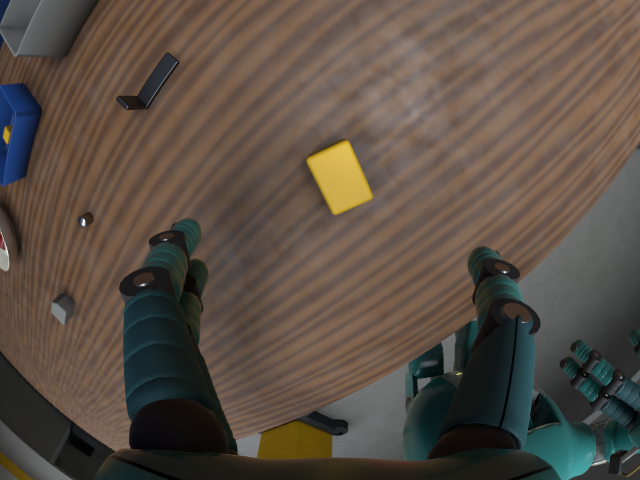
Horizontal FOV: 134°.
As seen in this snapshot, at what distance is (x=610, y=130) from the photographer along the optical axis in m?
0.209

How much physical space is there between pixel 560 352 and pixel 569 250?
1.178m

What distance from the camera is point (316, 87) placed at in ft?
0.759

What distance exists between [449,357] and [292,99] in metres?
1.842

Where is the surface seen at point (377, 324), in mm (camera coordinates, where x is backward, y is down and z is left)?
(-347, 112, -77)

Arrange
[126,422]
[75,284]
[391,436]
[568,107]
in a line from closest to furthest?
[568,107]
[75,284]
[126,422]
[391,436]

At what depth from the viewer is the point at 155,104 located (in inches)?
9.29

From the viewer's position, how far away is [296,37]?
0.688 ft

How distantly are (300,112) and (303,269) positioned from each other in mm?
172

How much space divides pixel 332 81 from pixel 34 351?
1162 millimetres

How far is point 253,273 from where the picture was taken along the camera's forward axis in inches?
12.58

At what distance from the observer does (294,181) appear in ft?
0.891

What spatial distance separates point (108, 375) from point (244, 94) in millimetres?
690

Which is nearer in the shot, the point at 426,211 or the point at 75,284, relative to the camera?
the point at 426,211

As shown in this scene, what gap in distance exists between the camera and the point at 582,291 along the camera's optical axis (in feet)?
4.404

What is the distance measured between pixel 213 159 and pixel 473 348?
0.901ft

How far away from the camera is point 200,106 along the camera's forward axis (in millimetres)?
239

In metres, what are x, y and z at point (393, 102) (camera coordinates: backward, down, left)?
(-0.234, -0.132, -0.071)

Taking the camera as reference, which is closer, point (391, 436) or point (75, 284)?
point (75, 284)

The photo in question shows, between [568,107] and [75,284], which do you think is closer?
[568,107]

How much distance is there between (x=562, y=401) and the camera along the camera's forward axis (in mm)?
2089

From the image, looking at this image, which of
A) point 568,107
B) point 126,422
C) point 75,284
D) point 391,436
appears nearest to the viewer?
point 568,107

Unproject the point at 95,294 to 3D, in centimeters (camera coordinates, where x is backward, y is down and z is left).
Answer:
(-35.6, 9.4, 38.8)
